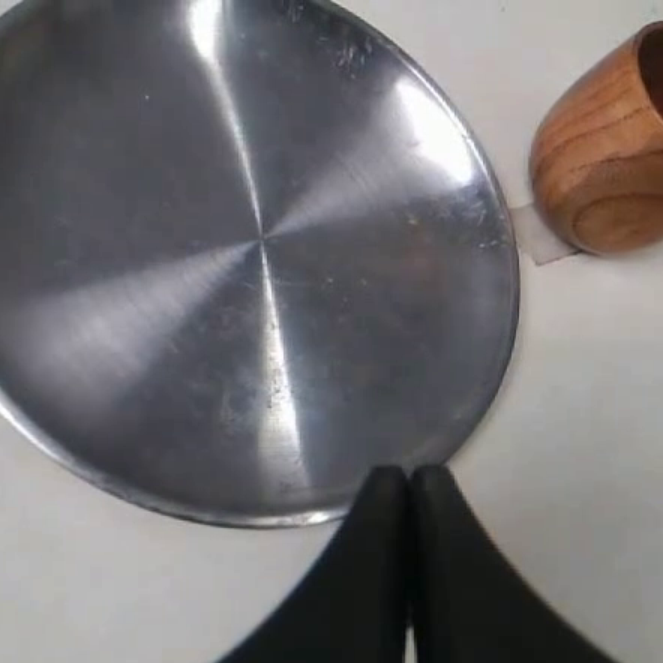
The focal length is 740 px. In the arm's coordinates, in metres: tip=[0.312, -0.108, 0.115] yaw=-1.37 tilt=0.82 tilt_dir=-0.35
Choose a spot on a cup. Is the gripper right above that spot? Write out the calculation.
Cup: pixel (650, 138)
Where the gripper would land: (204, 542)
Offset right in the image: about 0.132 m
Offset up in the image: about 0.139 m
Image right, in the arm's axes = (cos(yaw), sin(yaw)) = (cos(-1.37), sin(-1.37)) = (0.199, -0.980)
Image up, in the arm's axes = (-sin(yaw), cos(yaw)) = (0.980, 0.199)
Move = offset right * image right + offset up * image up = 0.132 * (0.199, -0.980) + 0.139 * (0.980, 0.199) = (0.162, -0.102) m
New position = tip + move = (0.312, -0.108) + (0.162, -0.102) = (0.474, -0.210) m
Length of the move = sqrt(0.162^2 + (-0.102)^2) = 0.191 m
Lined up (within 0.02 m)? 0.191 >= 0.02, so no
